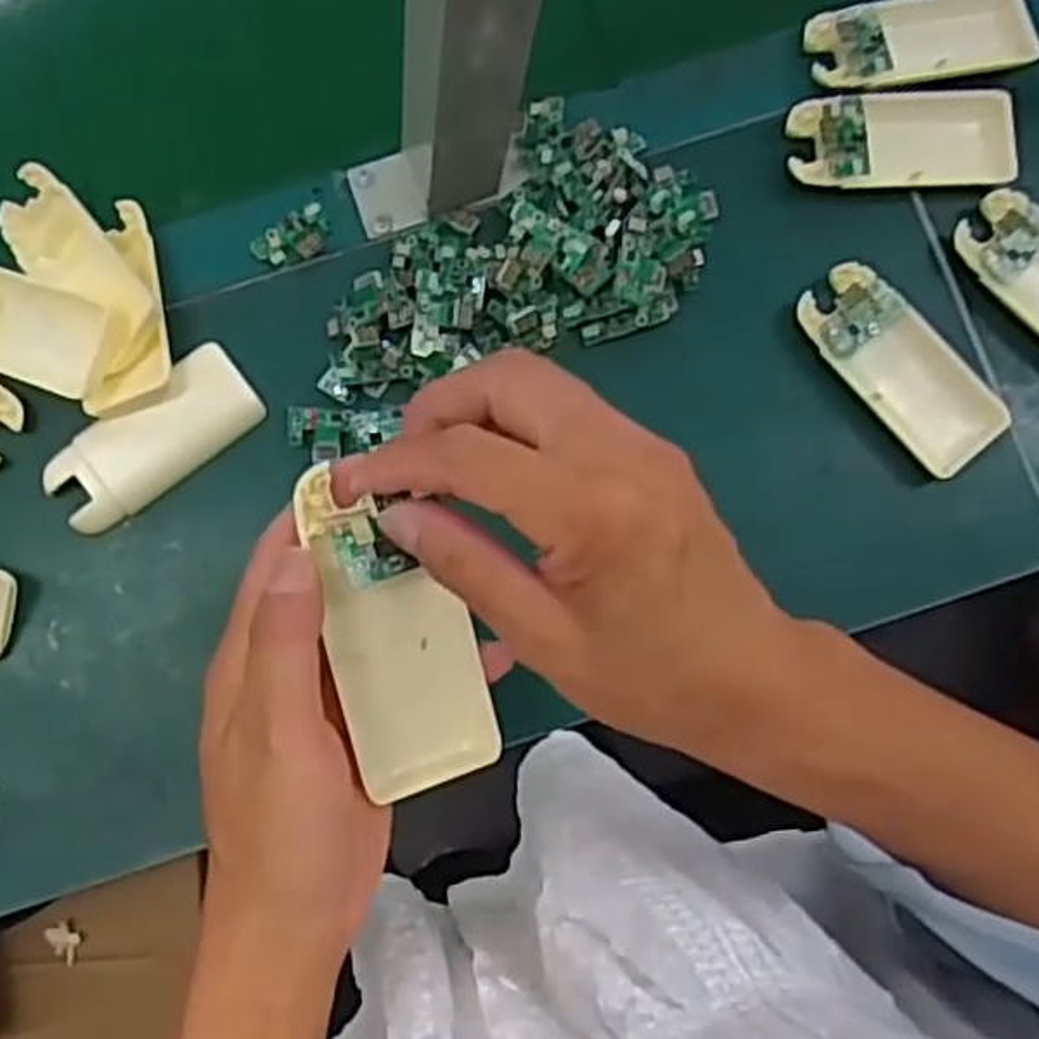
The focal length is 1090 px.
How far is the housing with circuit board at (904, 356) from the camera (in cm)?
51.2
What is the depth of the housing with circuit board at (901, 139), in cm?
52.8
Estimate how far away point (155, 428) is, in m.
0.502
